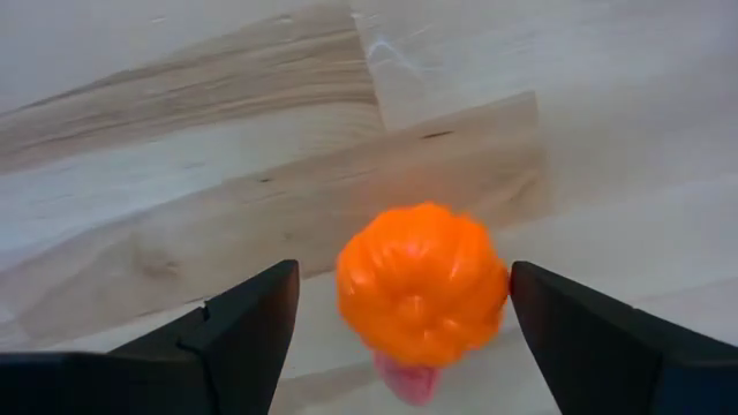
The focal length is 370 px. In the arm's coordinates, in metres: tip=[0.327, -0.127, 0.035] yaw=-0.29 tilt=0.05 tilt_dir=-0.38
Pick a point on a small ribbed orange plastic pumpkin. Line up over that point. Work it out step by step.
Small ribbed orange plastic pumpkin: at (421, 276)
Where the gripper would land: (406, 276)
Error right in the image ≈ 0.002 m
Error up in the image ≈ 0.007 m
Image right, in the arm's axes = (cos(yaw), sin(yaw)) = (cos(-0.29), sin(-0.29)) = (0.958, -0.286)
Image up, in the arm's axes = (-sin(yaw), cos(yaw)) = (0.286, 0.958)
Move = error right × image right + error up × image up = 0.002 × (0.958, -0.286) + 0.007 × (0.286, 0.958) = (0.004, 0.006) m
Target = tip + move = (0.327, -0.127) + (0.004, 0.006) = (0.331, -0.121) m
Distance to move = √(0.004² + 0.006²) = 0.007 m
Already lined up (within 0.02 m)? 0.007 < 0.02, so yes
